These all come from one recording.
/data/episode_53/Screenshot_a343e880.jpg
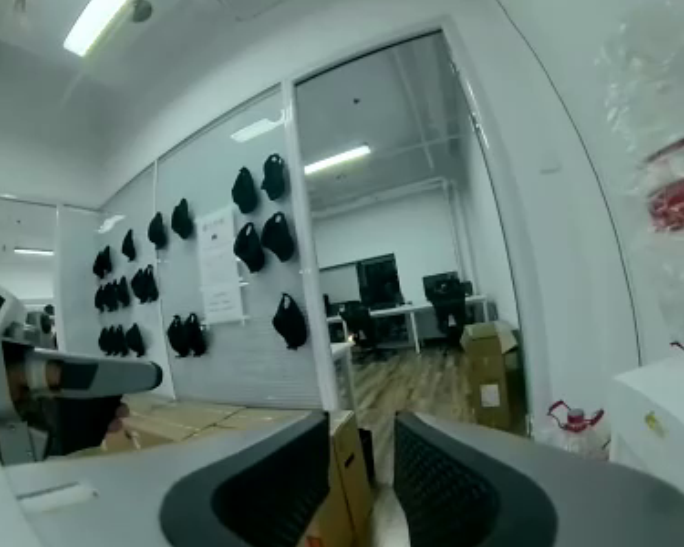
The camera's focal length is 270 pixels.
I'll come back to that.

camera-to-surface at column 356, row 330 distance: 436 cm
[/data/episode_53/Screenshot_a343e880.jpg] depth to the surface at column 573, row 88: 61 cm
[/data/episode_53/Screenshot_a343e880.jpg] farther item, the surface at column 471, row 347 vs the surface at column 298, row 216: the surface at column 471, row 347
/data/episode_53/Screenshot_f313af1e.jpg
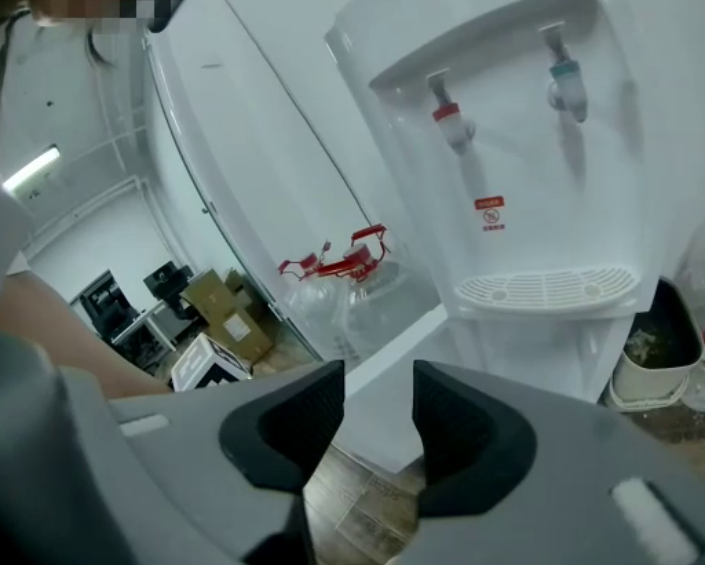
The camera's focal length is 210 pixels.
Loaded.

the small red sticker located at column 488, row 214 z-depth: 21 cm
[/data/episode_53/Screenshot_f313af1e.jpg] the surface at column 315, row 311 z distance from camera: 69 cm
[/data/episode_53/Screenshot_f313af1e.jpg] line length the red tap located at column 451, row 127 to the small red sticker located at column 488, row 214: 12 cm
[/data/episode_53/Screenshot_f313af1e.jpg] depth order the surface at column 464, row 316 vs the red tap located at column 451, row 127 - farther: the surface at column 464, row 316
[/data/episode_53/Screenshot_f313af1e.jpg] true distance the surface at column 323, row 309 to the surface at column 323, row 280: 9 cm
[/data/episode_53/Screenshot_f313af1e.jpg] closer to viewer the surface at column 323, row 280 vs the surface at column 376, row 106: the surface at column 376, row 106
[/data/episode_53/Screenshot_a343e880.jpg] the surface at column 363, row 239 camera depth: 492 cm
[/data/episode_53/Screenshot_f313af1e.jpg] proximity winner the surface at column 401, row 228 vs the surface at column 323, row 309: the surface at column 401, row 228
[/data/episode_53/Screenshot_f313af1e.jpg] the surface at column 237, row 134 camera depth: 63 cm
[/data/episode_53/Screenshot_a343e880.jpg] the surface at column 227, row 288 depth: 152 cm
